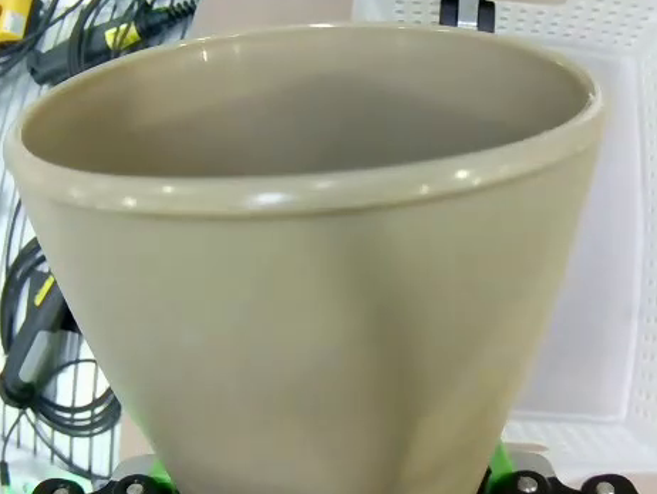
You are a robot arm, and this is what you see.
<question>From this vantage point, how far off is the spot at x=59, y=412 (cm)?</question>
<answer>52.8 cm.</answer>
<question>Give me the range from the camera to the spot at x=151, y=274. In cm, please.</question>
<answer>4.9 cm or so.</answer>
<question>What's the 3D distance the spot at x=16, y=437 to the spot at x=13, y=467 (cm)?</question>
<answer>Best guess: 4.2 cm.</answer>
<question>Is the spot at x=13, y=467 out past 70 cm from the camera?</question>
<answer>No</answer>
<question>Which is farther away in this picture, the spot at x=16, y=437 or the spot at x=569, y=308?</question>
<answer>The spot at x=16, y=437, by depth.</answer>
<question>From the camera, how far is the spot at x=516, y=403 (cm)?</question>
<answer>Its depth is about 30.7 cm.</answer>
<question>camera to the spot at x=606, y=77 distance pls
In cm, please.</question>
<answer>It's 31.9 cm away.</answer>
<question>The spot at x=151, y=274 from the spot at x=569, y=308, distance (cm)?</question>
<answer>Best guess: 31.4 cm.</answer>
